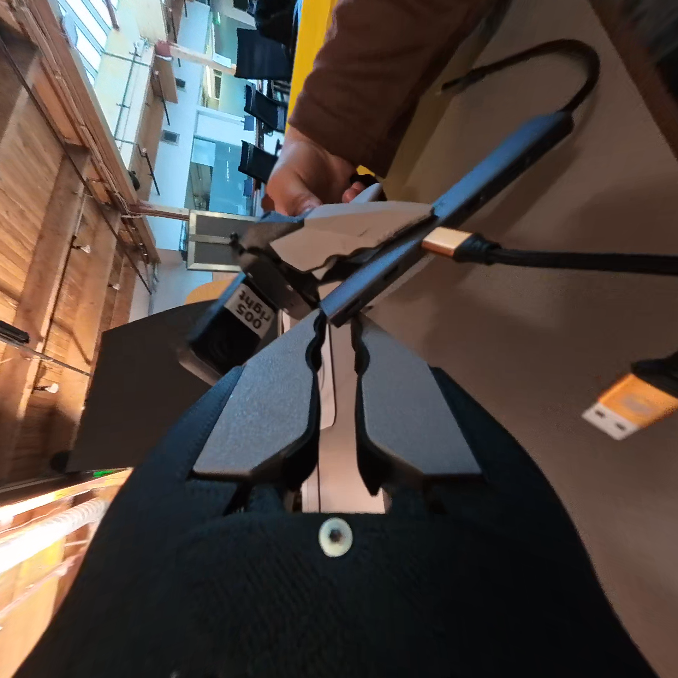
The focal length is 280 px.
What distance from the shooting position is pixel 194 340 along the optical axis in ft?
0.615

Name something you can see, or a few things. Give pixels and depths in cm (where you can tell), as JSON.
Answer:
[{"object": "orange USB-A plug", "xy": [631, 407], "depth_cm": 6.7}, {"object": "slim grey hub", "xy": [506, 161], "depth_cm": 11.5}, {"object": "black braided cable", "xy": [587, 260]}, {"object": "beige table", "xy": [550, 330], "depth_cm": 15.8}, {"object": "rose-gold USB-C plug", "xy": [445, 240], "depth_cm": 10.8}]

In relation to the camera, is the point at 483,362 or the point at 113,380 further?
the point at 113,380

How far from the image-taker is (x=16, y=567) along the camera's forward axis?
353.4 centimetres

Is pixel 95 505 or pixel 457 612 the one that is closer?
pixel 457 612

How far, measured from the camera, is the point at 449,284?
23.6 centimetres

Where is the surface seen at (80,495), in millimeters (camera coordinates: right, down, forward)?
(-3731, 2259, 4103)

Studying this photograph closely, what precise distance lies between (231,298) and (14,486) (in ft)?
15.244

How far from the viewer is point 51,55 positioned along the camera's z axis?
3238 millimetres

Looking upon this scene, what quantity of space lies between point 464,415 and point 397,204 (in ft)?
0.306

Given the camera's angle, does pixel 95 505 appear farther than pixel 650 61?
Yes

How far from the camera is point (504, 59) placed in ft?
0.629

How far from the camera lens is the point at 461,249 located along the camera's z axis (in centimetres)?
10.1

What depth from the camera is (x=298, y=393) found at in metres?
0.085

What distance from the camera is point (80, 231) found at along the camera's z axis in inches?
180.63

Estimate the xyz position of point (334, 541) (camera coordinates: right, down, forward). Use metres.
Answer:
(-0.001, 0.038, 0.053)

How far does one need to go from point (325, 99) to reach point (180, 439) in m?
0.245

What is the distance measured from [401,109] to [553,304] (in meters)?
0.183
